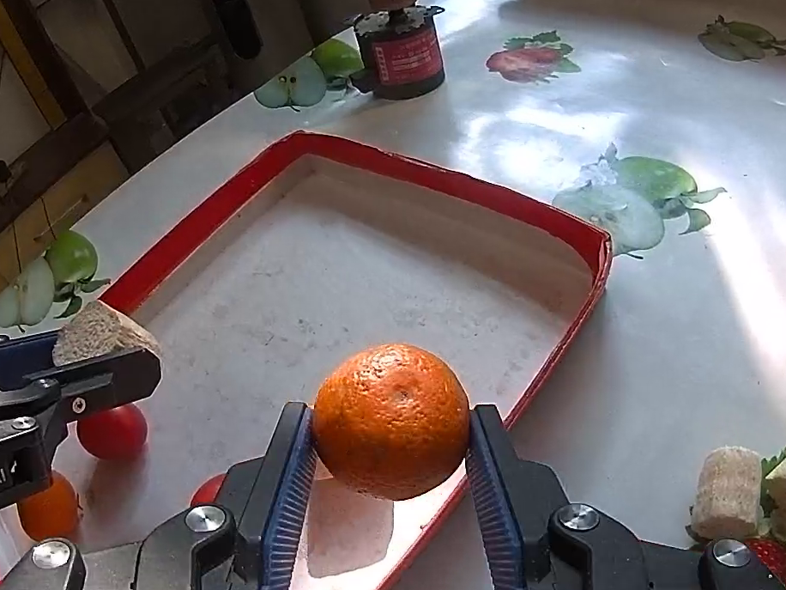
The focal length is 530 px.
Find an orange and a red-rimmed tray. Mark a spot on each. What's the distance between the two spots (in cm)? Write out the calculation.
Orange: pixel (389, 425), depth ≈ 10.6 cm
Red-rimmed tray: pixel (332, 246), depth ≈ 27.7 cm
Offset in the image plane ≈ 5.6 cm
Depth offset = 27.7 - 10.6 = 17.1 cm
Distance = √(offset in the image plane² + depth offset²) = √(5.6² + 17.1²) = 18.0 cm
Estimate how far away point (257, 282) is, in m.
0.273
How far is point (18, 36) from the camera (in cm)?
140.8
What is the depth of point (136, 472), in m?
0.212
